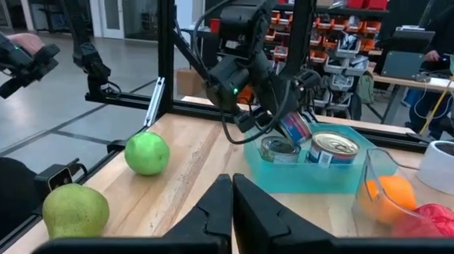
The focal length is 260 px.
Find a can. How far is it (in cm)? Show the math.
Position in the image: (279, 152)
Edge pixels: (260, 147), (299, 152)
Size in the image = √((299 − 260)² + (152 − 147)²) = 39 px
Real size ≈ 7.1 cm
Distance from the camera = focal length × real size ÷ size in the image = 260 × 7.1 ÷ 39 = 47.3 cm
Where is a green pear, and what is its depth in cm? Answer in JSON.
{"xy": [76, 211], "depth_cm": 30.7}
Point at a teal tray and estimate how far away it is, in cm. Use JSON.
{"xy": [300, 178], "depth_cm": 45.4}
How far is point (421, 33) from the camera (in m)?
1.70
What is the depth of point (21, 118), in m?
2.53
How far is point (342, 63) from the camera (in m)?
1.93
